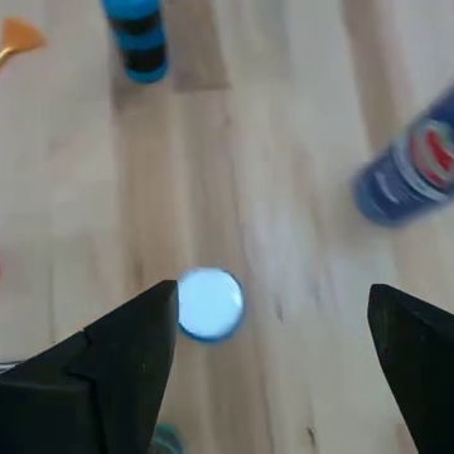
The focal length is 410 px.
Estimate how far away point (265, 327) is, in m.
0.255
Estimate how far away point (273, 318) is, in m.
0.257
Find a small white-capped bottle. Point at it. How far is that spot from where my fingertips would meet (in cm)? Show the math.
Where the fingertips would meet: at (276, 298), depth ≈ 10.9 cm
Small white-capped bottle: at (209, 303), depth ≈ 15.9 cm
Ahead = object depth - fingertip depth = 15.9 - 10.9 = 5.0 cm
Right of the fingertips ≈ -2.1 cm
Down from the fingertips ≈ 1.0 cm
Distance = √(ahead² + right² + down²) = √(5.0² + (-2.1)² + 1.0²) = 5.5 cm
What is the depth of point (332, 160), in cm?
28.2
